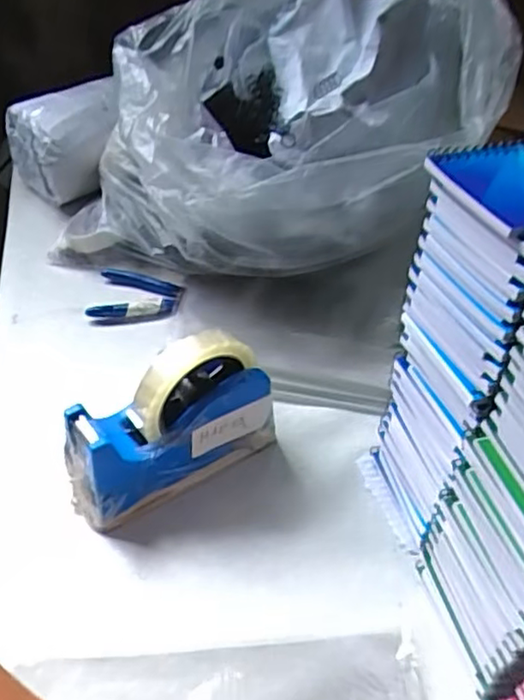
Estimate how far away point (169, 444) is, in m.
0.46
